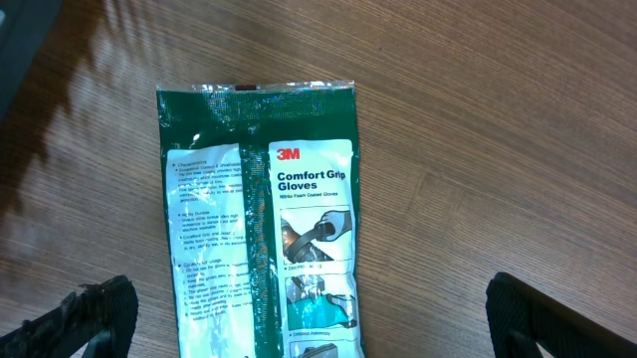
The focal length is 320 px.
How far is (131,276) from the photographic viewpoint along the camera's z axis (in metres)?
0.224

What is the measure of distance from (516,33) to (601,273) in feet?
0.736

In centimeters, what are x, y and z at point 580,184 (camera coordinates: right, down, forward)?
(23.1, 0.4, 28.2)

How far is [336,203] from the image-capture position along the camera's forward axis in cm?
23.1

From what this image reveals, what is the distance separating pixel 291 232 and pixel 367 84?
0.429 feet

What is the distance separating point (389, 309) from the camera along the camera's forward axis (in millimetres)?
250

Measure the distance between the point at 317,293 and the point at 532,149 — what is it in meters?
0.220

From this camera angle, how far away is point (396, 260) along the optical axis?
25.3 centimetres

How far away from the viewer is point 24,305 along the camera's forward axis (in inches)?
8.39

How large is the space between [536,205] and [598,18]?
18.6 cm

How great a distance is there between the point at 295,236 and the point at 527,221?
0.652 feet

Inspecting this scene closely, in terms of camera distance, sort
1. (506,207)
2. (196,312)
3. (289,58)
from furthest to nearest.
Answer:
1. (506,207)
2. (289,58)
3. (196,312)

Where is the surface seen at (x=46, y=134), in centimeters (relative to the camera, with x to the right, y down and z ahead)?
(-18.8, -3.1, 22.0)

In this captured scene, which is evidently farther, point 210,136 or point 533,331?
point 210,136

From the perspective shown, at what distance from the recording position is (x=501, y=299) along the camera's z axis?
0.085 metres

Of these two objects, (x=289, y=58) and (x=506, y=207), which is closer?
(x=289, y=58)

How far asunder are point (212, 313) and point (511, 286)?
192 mm

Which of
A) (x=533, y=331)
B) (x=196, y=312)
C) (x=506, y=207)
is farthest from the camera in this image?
(x=506, y=207)

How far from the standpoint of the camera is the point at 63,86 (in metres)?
0.223

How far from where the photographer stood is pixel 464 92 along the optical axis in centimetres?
26.9

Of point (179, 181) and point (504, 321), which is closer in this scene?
point (504, 321)

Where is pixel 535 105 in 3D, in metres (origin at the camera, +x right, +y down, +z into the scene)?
(0.189, -0.065, 0.280)

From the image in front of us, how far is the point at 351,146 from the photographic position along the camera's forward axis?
241mm
